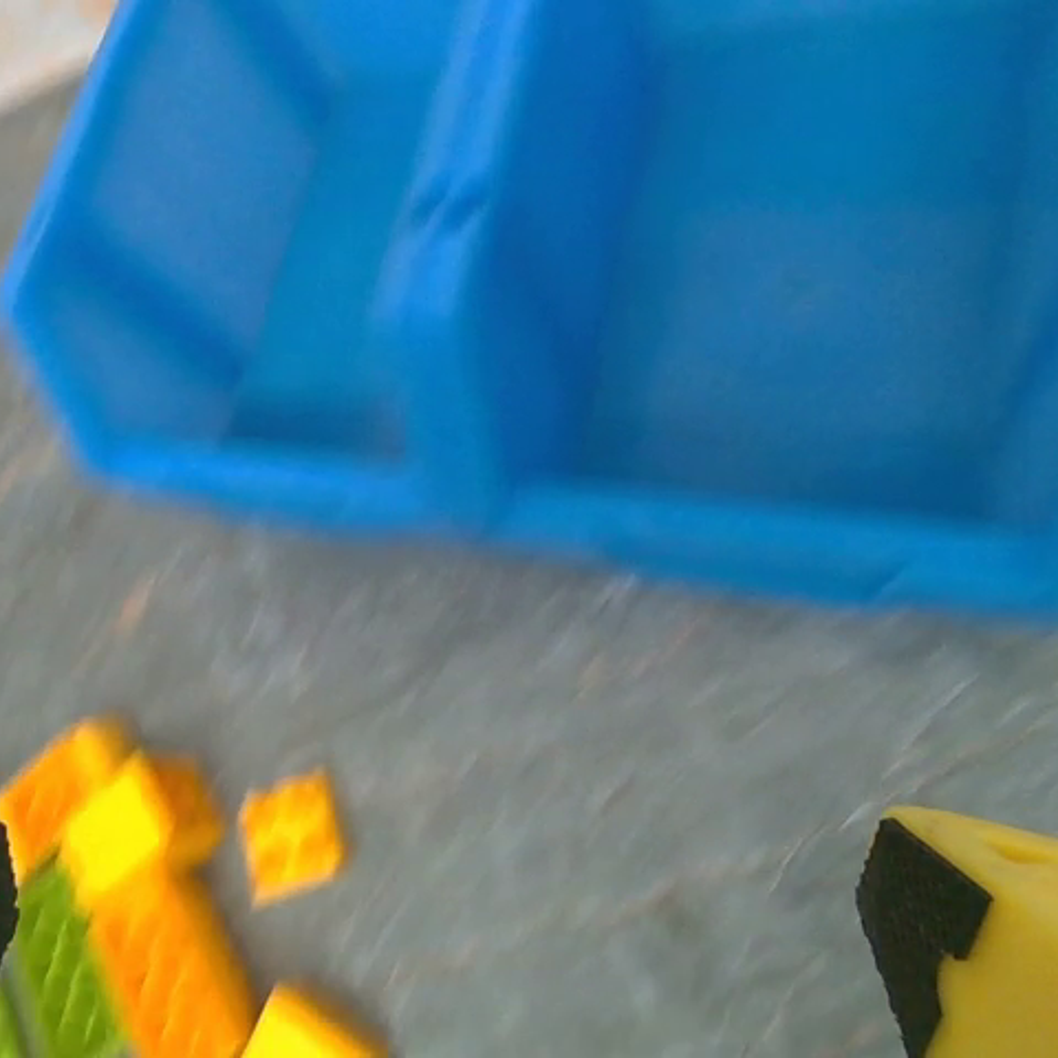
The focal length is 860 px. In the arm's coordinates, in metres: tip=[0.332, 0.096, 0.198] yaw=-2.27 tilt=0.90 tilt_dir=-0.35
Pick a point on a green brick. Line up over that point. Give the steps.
Green brick: at (78, 1023)
Where the gripper would land: (686, 855)
Offset right in the image ≈ -0.199 m
Offset up in the image ≈ -0.051 m
Image right, in the arm's axes = (cos(yaw), sin(yaw)) = (cos(-2.27), sin(-2.27)) = (-0.644, -0.765)
Image up, in the arm's axes = (-sin(yaw), cos(yaw)) = (0.765, -0.644)
Move = offset right × image right + offset up × image up = -0.199 × (-0.644, -0.765) + (-0.051) × (0.765, -0.644) = (0.089, 0.185) m
Target = tip + move = (0.332, 0.096) + (0.089, 0.185) = (0.421, 0.281) m
Distance to move = √(0.089² + 0.185²) = 0.205 m
Lined up before moving (within 0.02 m)? 0.205 ≥ 0.02, so no
